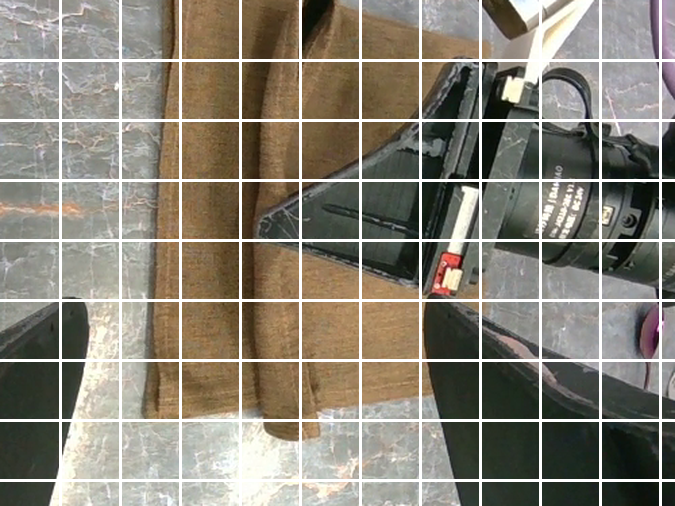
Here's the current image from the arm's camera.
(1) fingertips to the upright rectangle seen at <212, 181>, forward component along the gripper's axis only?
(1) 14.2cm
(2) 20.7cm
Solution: 1
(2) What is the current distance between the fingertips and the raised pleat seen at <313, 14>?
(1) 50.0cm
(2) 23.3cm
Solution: 2
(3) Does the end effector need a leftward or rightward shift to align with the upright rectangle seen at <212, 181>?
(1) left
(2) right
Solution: 1
